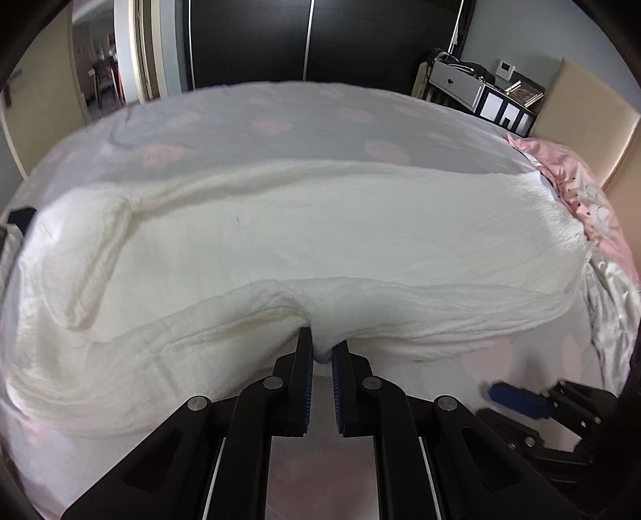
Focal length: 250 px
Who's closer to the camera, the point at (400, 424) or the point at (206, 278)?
point at (400, 424)

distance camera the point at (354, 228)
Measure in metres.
0.229

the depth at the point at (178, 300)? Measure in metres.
0.165

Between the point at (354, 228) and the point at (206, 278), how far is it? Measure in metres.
0.138

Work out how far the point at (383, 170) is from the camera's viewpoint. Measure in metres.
0.291

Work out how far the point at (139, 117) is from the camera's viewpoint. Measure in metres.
0.359

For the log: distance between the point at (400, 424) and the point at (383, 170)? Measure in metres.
0.295

